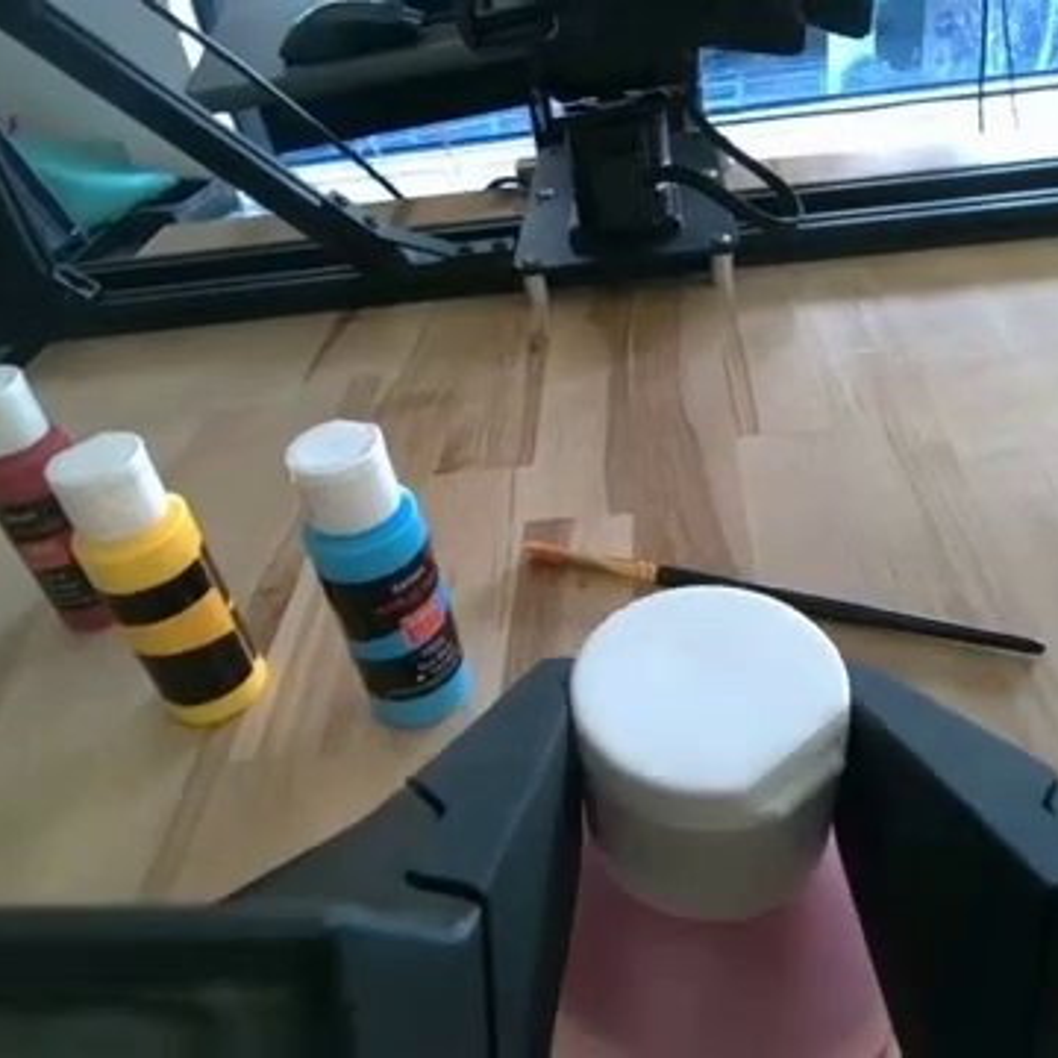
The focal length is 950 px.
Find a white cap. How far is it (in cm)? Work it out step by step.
Position in the image: (342, 468)
Edge pixels: (325, 423), (363, 531)
Size in the image = sqrt((363 - 325)^2 + (531 - 423)^2) = 114 px
Real size: about 3.2 cm
Depth = focal length * real size / size in the image = 950 * 3.2 / 114 = 26.7 cm
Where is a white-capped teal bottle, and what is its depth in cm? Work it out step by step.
Position in the image: (365, 530)
Edge pixels: (328, 594), (431, 551)
Size in the image = sqrt((431 - 328)^2 + (594 - 551)^2) = 112 px
Real size: about 3.1 cm
Depth = focal length * real size / size in the image = 950 * 3.1 / 112 = 26.3 cm
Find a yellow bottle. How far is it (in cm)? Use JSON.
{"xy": [139, 545], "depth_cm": 27.4}
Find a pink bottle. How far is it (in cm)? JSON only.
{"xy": [718, 968], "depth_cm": 9.6}
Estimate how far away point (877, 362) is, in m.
0.450
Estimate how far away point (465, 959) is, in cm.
5.2
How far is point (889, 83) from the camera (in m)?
3.221
